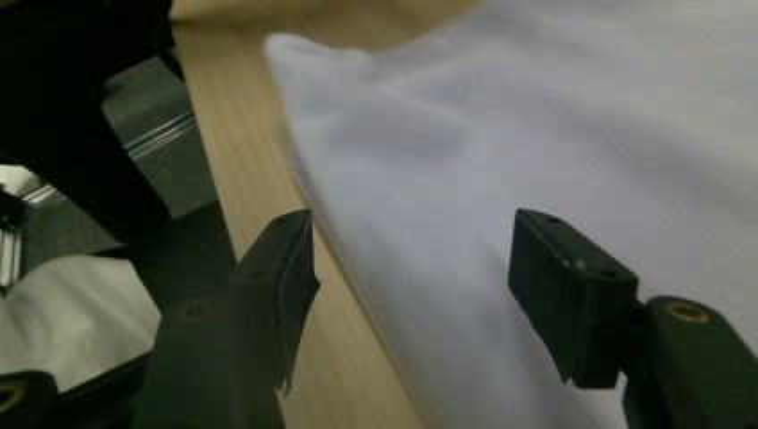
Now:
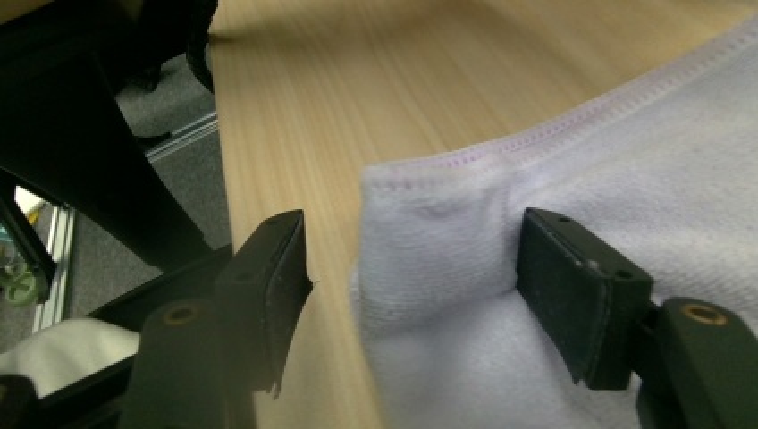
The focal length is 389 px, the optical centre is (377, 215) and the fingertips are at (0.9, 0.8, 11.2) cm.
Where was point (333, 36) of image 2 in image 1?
[274, 17]
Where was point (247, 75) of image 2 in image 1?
[208, 51]
